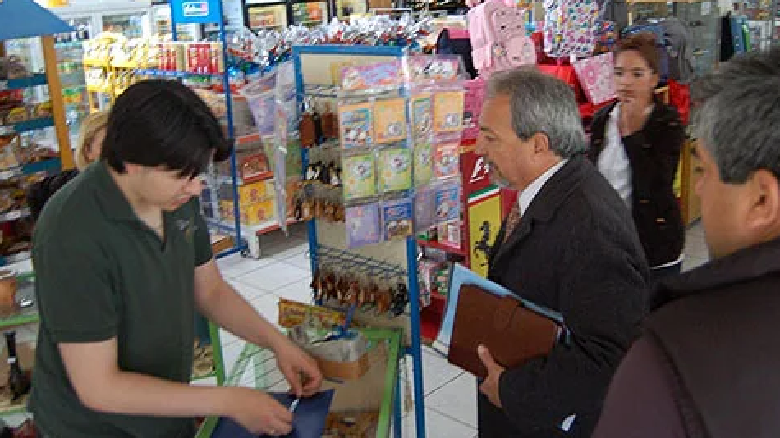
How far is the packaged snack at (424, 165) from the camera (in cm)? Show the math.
Endpoints: (423, 142), (423, 185)
Actual size ≈ 14.7 cm
Size in pixels = 185 - 142 = 43 px
Focal length ≈ 740 px
Distance = focal length × actual size / size in pixels = 740 × 14.7 / 43 = 253.0 cm
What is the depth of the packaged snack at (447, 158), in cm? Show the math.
Endpoints: (446, 143), (446, 177)
Actual size ≈ 12.2 cm
Size in pixels = 177 - 143 = 34 px
Distance = focal length × actual size / size in pixels = 740 × 12.2 / 34 = 265.5 cm
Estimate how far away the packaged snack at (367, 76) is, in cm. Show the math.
Endpoints: (340, 80), (403, 74)
Actual size ≈ 20.7 cm
Size in pixels = √((403 - 340)² + (80 - 74)²) = 63 px
Distance = focal length × actual size / size in pixels = 740 × 20.7 / 63 = 243.1 cm
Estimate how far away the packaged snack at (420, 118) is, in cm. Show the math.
Endpoints: (423, 93), (424, 136)
Actual size ≈ 14.6 cm
Size in pixels = √((424 - 423)² + (136 - 93)²) = 43 px
Distance = focal length × actual size / size in pixels = 740 × 14.6 / 43 = 251.3 cm
